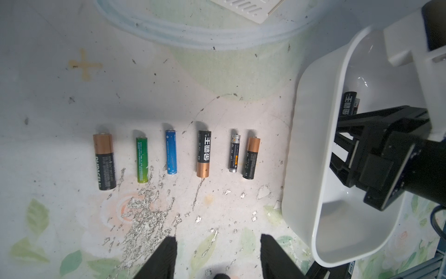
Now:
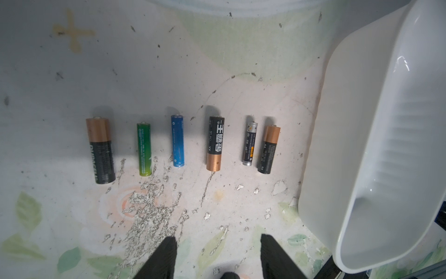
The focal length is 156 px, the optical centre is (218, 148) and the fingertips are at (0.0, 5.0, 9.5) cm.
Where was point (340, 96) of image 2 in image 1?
[308, 112]
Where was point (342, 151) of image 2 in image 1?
[310, 158]
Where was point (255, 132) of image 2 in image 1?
[238, 142]
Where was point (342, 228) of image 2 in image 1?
[314, 226]
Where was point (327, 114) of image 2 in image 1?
[299, 127]
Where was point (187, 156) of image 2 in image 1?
[179, 164]
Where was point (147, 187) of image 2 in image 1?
[144, 193]
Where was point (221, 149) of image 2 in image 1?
[209, 158]
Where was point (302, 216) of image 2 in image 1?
[285, 218]
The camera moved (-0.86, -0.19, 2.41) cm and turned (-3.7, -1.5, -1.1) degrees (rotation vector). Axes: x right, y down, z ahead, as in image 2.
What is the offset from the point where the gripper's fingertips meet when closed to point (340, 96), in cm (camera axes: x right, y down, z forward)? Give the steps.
Same point in image 1: (308, 112)
Lens distortion: small
Without the rotation = (308, 112) rotated by (3.7, 1.5, 1.1) degrees = (316, 102)
Disparity in x = 316 − 340 = -24 px
Pixels from centre = 316 − 218 = 98 px
Depth = (focal length × move right − pixels from centre × move ahead) / disparity = (156 × (-0.86) − 98 × 2.41) / (-24) = (-134.16 − 236.18) / (-24) = -370.34 / (-24) = 15.4 cm
Right of the camera ≈ 12.0 cm
Down from the camera ≈ -4.7 cm
Offset = (right, down, depth) − fingertips = (12.0, -4.7, 15.4) − (0.0, 5.0, 9.5) = (12.0, -9.7, 5.9) cm
Between the fingers? no
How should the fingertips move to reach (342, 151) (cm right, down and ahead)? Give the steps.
Same point in image 1: (310, 158)
Lens distortion: small
Without the rotation = (310, 158) rotated by (3.7, 1.5, 1.1) degrees = (315, 150)
Disparity in x = 315 − 342 = -27 px
Pixels from centre = 315 − 218 = 97 px
Depth = (focal length × move right − pixels from centre × move ahead) / disparity = (156 × (-0.86) − 97 × 2.41) / (-27) = (-134.16 − 233.77) / (-27) = -367.93 / (-27) = 13.6 cm
Right of the camera = (x − centre x) × depth / focal length = (342 − 218) × 13.6 / 156 = 10.8 cm
Down from the camera = (y − centre y) × depth / focal length = (151 − 148) × 13.6 / 156 = 0.3 cm
Offset = (right, down, depth) − fingertips = (10.8, 0.3, 13.6) − (0.0, 5.0, 9.5) = (10.8, -4.7, 4.1) cm
Between the fingers? no
